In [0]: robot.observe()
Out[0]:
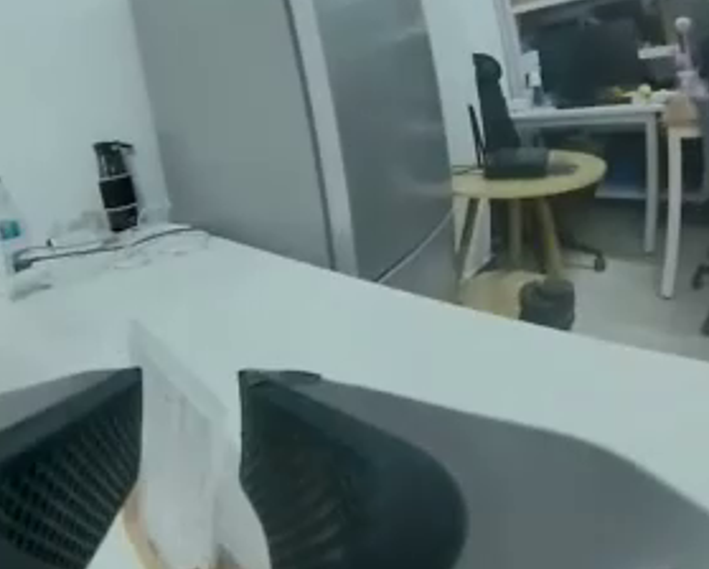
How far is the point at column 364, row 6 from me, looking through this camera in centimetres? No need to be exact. 60
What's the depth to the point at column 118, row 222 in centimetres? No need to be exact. 84
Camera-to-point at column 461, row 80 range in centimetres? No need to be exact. 167
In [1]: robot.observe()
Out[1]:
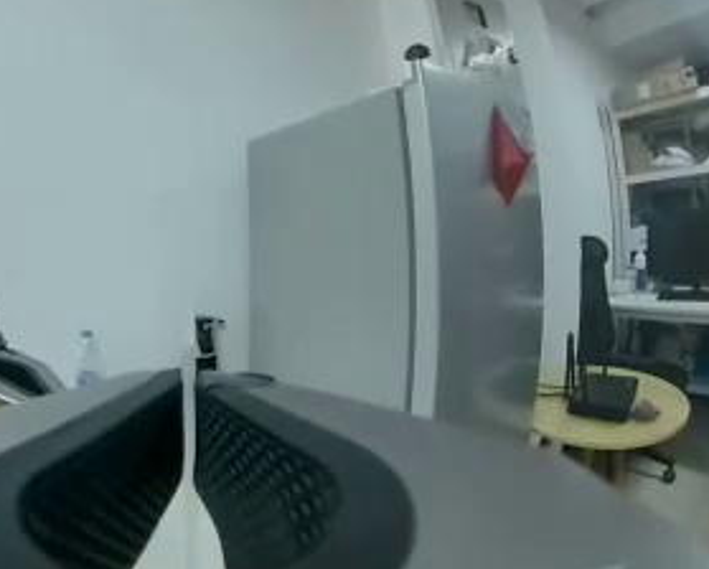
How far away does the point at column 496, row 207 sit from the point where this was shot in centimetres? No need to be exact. 76
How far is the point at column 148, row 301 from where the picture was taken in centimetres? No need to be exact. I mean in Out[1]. 94
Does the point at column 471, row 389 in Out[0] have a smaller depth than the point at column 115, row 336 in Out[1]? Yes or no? Yes.
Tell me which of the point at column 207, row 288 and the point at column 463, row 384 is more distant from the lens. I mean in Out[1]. point at column 207, row 288
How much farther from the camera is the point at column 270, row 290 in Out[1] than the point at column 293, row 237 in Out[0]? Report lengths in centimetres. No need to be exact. 25
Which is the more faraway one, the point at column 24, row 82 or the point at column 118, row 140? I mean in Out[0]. point at column 118, row 140
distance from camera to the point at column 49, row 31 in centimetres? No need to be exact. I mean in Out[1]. 66
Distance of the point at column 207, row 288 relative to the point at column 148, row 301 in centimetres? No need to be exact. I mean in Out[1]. 17
